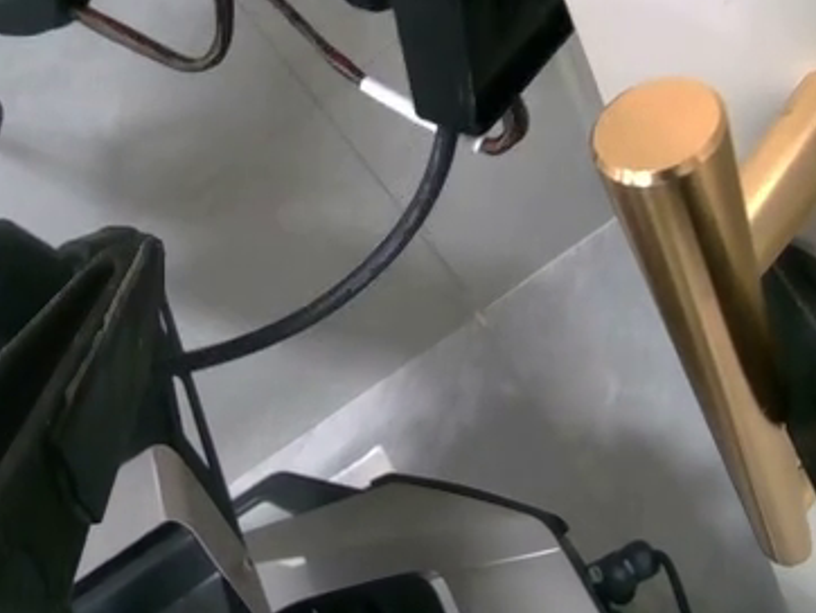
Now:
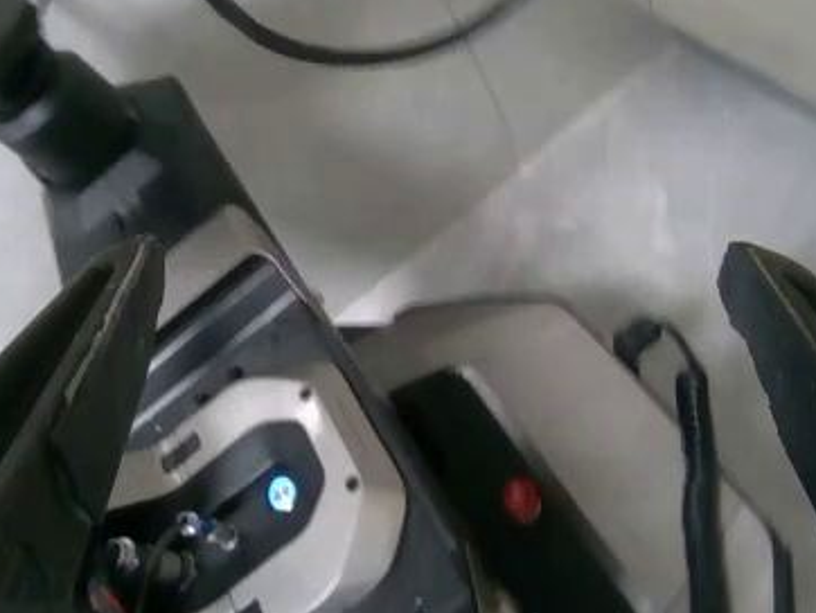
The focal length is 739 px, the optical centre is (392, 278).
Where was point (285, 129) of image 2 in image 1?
[290, 235]
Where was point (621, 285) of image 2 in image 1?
[641, 432]
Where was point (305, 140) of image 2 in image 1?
[312, 247]
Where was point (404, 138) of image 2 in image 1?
[422, 250]
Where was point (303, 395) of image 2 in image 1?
out of view
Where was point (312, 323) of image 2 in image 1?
out of view
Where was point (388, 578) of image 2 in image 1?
out of view
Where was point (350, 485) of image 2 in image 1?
out of view
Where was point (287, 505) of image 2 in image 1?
out of view
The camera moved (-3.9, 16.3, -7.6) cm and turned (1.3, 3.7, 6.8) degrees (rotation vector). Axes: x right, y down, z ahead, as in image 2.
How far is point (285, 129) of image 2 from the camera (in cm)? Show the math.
Same point in image 1: (290, 235)
Lens distortion: small
With the camera's turn undone = (290, 235) rotated by (-1.3, -3.7, -6.8) degrees = (238, 267)
Parallax in y = 267 - 129 = 138 px
Pixels from centre = 267 - 278 = -11 px
Depth = (focal length * move down - pixels from centre * move ahead) / parallax = (739 * 16.3 - (-11) * (-7.6)) / 138 = (12045.7 - 83.6) / 138 = 11962.1 / 138 = 86.7 cm
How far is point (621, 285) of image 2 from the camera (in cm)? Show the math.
Same point in image 1: (641, 432)
Lens distortion: small
With the camera's turn undone = (641, 432) rotated by (-1.3, -3.7, -6.8) degrees = (607, 419)
Parallax in y = 419 - 285 = 134 px
Pixels from centre = 419 - 278 = 141 px
Depth = (focal length * move down - pixels from centre * move ahead) / parallax = (739 * 16.3 - 141 * (-7.6)) / 134 = (12045.7 - (-1071.6)) / 134 = 13117.3 / 134 = 97.9 cm
